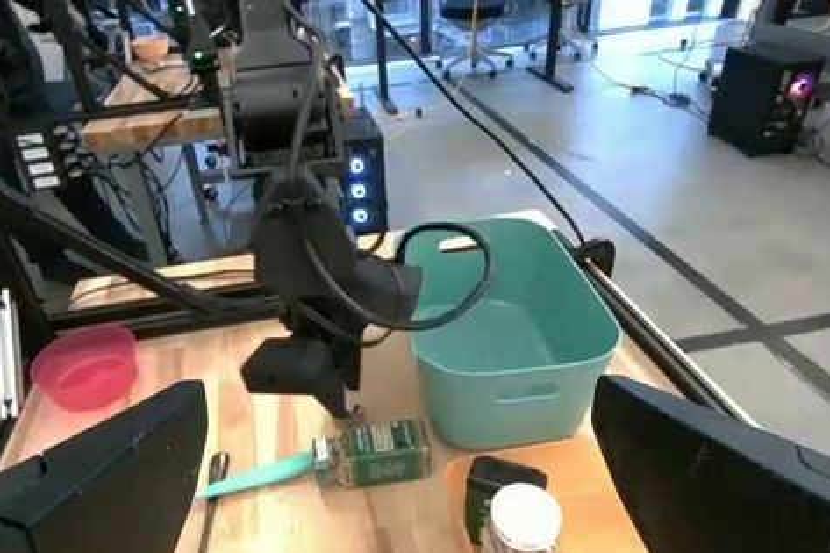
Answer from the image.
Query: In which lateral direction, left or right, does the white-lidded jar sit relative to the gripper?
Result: right
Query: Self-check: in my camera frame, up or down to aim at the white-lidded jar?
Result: down
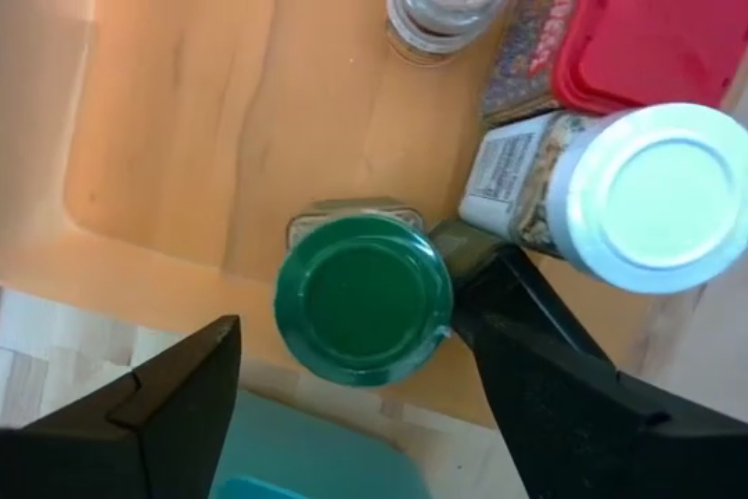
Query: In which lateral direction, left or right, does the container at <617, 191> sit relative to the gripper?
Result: right
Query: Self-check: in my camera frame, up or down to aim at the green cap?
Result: up
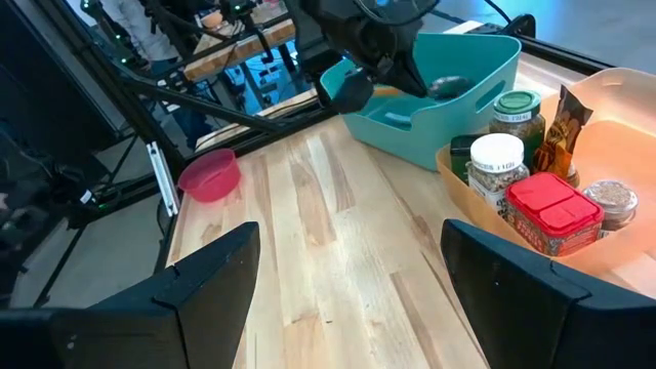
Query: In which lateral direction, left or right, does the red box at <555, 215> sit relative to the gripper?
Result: right
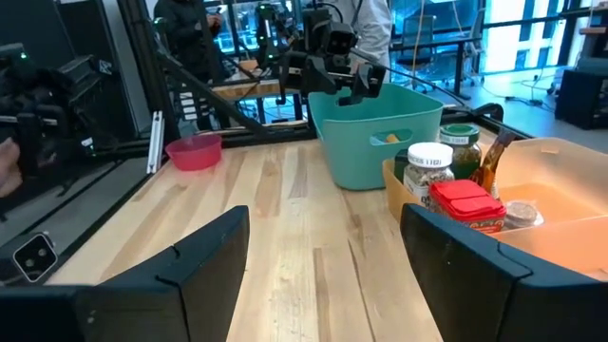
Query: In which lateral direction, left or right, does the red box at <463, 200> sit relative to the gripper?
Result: right
